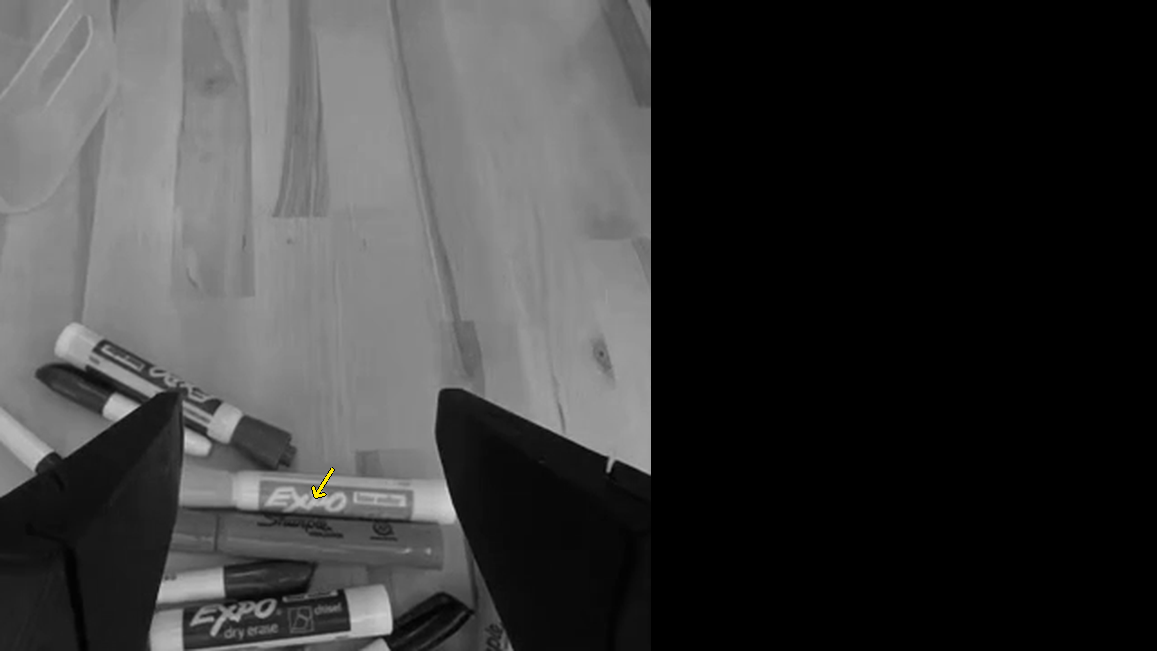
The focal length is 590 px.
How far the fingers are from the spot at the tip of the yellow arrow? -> 0.144 metres
